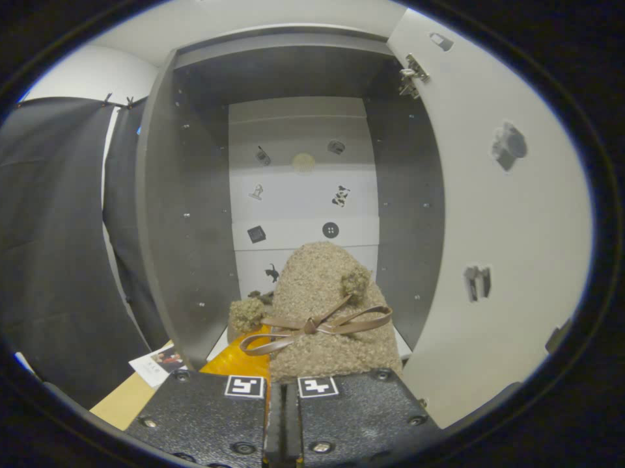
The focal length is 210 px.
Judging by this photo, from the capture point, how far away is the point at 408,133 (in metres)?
0.288

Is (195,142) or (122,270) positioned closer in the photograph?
(195,142)

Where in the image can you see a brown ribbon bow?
[316,325]

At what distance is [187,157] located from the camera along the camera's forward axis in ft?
0.802

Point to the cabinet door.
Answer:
(494, 259)

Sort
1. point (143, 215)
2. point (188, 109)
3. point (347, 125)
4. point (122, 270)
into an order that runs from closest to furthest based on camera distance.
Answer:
point (143, 215) < point (188, 109) < point (347, 125) < point (122, 270)

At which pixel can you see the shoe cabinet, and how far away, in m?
(182, 214), 0.240 m

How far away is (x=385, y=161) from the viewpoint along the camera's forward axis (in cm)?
40.5

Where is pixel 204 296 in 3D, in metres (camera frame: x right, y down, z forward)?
(-0.167, 0.113, 0.284)

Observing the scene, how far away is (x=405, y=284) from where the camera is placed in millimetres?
347

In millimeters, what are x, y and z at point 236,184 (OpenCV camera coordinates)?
(-172, -133, 446)

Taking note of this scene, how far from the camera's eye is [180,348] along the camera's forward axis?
18.8 centimetres

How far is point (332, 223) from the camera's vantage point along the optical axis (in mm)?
478

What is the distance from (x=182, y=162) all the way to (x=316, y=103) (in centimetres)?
38.9

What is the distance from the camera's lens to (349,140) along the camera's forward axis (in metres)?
0.458

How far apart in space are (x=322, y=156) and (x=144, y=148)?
15.12 inches

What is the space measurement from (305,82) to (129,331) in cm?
125.3

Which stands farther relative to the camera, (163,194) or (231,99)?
(231,99)

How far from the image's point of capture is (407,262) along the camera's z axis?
1.133ft

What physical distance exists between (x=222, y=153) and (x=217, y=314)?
14.67 inches

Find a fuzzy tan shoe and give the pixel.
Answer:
[322,292]
